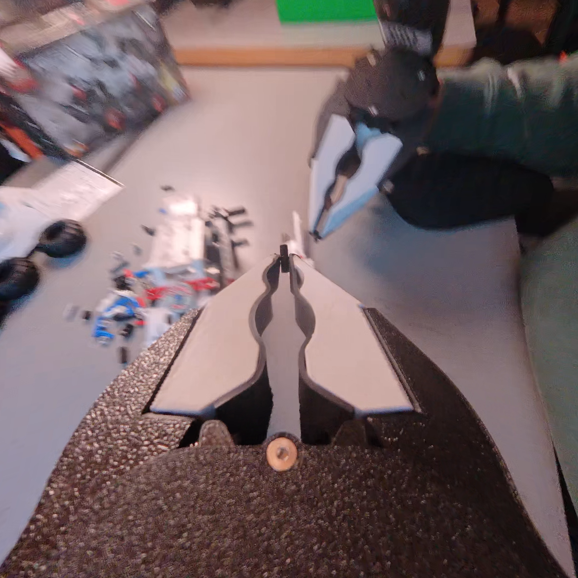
camera range to the point at column 324, row 352 (m) ... 0.080
depth at the point at column 247, row 169 (m) ... 0.402
the point at column 127, row 360 depth (from camera) (m) ... 0.268
